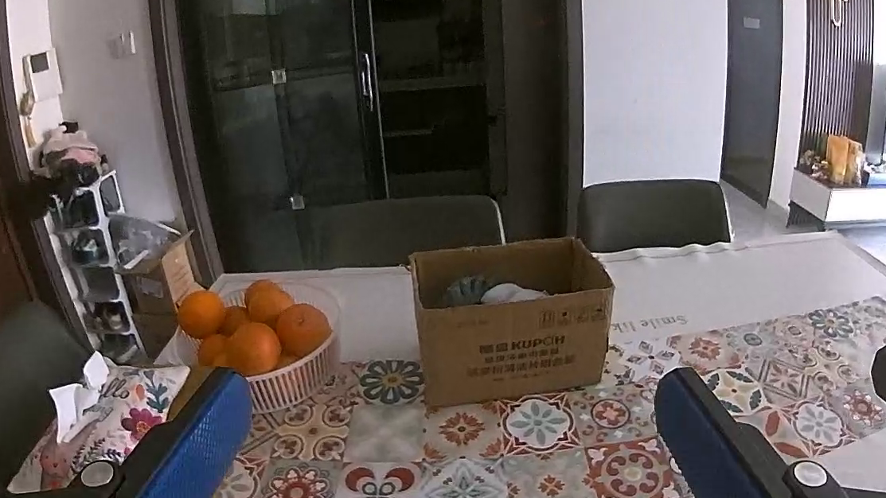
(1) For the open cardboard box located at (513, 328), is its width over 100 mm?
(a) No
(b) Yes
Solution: b
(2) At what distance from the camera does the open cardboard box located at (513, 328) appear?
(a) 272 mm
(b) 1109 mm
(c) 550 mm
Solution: c
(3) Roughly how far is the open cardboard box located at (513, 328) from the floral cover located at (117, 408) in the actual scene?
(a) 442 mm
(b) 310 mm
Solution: a
